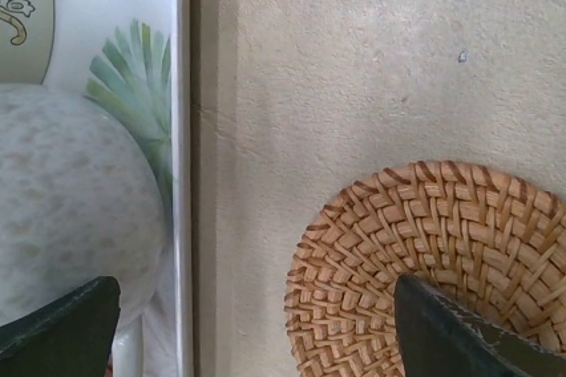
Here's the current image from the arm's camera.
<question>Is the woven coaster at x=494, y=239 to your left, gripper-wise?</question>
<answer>no</answer>
